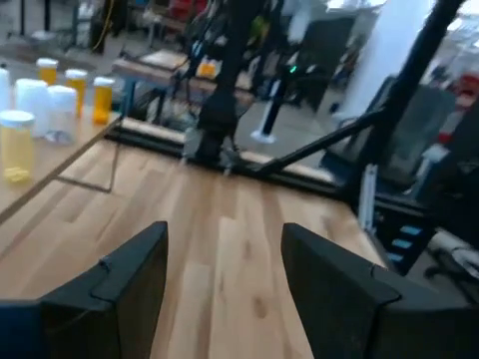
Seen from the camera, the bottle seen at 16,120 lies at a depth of 26.4 cm.
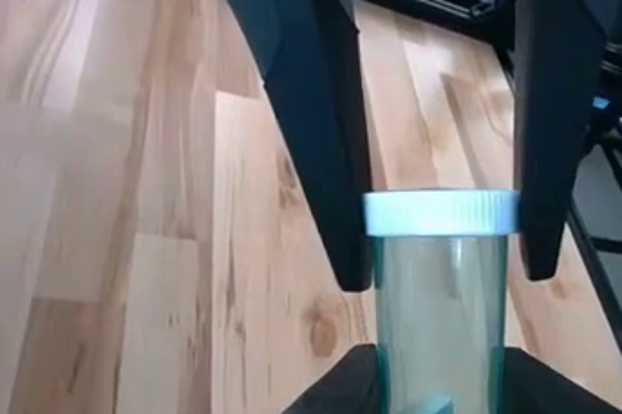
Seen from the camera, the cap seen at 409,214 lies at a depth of 9.1 cm.
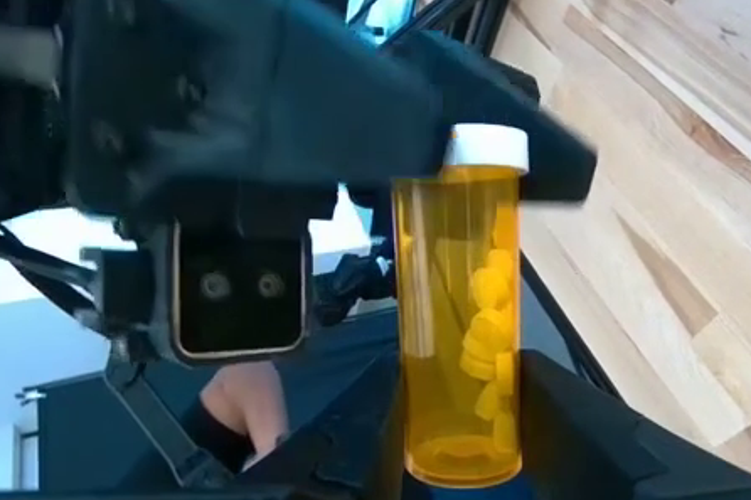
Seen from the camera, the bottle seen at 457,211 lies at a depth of 9.3 cm.
